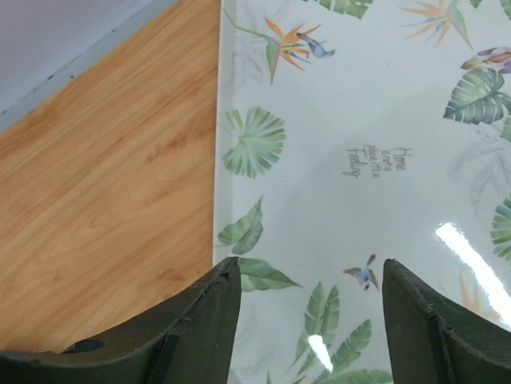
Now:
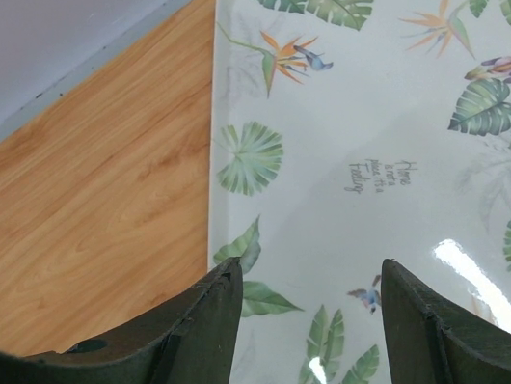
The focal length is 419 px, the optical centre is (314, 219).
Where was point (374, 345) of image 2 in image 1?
[367, 320]
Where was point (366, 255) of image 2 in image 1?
[362, 236]
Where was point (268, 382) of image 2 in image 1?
[268, 351]
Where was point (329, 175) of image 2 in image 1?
[328, 159]
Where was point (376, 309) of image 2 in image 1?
[370, 287]
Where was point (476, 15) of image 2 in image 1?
[475, 6]
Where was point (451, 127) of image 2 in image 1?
[446, 116]
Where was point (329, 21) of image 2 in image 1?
[331, 9]
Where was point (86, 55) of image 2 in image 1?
[96, 38]
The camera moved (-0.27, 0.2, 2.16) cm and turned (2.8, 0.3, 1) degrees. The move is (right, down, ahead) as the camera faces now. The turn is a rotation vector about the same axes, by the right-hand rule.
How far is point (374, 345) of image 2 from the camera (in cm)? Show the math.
Match in image 1: (367, 320)
Lens distortion: small
Corrected for the turn = (367, 320) rotated by (-2.8, -0.3, -1) degrees = (367, 341)
Parallax in x = 367 - 374 = -7 px, too small to triangulate
Estimated depth ≈ 33.1 cm
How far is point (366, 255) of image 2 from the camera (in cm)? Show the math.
Match in image 1: (362, 236)
Lens distortion: small
Corrected for the turn = (362, 236) rotated by (-2.8, -0.3, -1) degrees = (360, 256)
Parallax in x = 360 - 366 = -6 px, too small to triangulate
Estimated depth ≈ 34.9 cm
